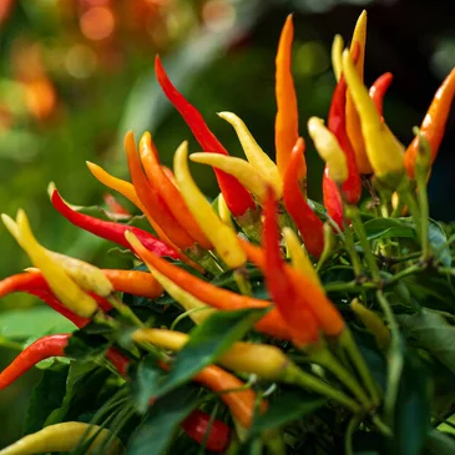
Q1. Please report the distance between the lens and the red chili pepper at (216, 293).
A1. 14.4 inches.

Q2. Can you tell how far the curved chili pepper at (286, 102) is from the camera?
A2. 16.3 inches.

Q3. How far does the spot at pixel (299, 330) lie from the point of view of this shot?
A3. 14.0 inches.

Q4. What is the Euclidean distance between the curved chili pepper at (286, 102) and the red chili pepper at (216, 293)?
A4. 3.1 inches.

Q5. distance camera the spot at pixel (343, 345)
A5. 14.1 inches.

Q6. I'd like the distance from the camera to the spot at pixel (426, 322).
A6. 14.7 inches.

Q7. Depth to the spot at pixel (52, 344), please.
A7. 15.7 inches.

